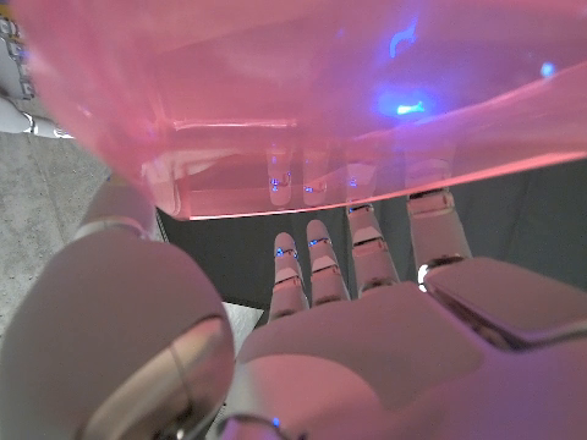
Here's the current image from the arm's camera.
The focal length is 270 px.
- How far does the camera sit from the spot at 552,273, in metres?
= 0.722
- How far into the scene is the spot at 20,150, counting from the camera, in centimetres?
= 64.0
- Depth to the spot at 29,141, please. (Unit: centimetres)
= 66.4
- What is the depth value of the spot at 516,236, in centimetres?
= 72.0
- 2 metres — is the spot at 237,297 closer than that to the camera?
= yep
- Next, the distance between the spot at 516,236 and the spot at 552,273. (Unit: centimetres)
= 11.0
